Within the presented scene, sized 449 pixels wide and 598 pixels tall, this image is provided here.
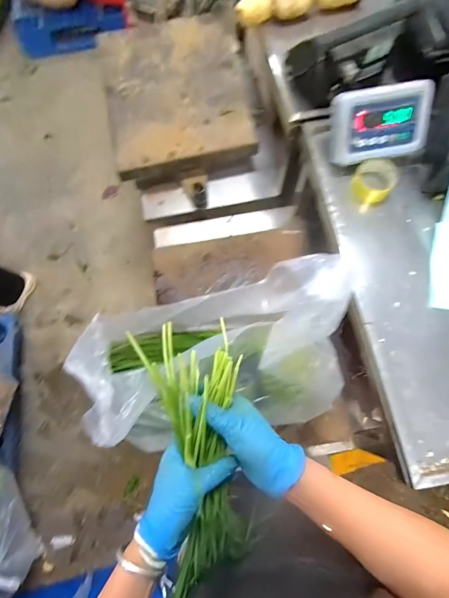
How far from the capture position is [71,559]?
1.209 metres

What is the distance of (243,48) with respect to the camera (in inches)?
53.39

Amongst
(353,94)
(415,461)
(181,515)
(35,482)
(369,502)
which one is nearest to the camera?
(369,502)

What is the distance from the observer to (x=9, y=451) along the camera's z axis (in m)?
1.210

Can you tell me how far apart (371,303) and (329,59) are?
1.772ft

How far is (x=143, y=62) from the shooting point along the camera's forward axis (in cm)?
112.5

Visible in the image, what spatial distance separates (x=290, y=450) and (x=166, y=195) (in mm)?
987

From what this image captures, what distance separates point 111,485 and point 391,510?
129.5 centimetres

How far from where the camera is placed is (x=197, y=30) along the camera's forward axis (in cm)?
118.3

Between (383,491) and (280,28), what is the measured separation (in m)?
1.605

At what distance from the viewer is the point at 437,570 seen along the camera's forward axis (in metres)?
0.295

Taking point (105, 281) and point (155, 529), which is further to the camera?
point (105, 281)

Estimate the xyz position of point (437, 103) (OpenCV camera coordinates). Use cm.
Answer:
(45.7, -42.0, 71.8)

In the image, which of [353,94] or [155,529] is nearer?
[155,529]

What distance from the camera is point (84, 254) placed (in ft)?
5.106

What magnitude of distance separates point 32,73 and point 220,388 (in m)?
2.272

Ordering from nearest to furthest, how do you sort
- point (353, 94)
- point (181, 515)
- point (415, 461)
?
point (181, 515)
point (415, 461)
point (353, 94)

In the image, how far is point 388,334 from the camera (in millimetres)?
658

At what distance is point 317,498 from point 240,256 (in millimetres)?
714

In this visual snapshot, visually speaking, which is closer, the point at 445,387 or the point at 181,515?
the point at 181,515

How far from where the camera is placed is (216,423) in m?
0.363

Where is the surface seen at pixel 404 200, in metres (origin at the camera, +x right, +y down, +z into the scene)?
(0.423, -0.233, 0.783)

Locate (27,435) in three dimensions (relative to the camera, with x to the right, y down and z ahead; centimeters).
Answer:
(-82.6, 57.1, 138.0)
